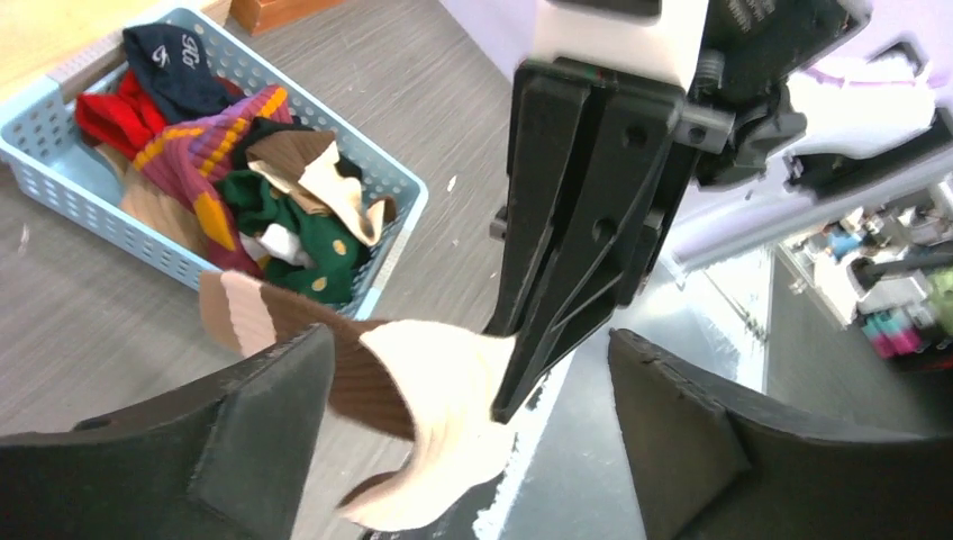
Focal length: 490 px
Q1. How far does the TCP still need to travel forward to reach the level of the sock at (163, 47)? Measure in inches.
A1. About 12.8 inches

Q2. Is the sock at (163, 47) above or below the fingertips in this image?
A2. Above

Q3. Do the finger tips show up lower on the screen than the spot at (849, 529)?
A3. No

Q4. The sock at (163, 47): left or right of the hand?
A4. Left

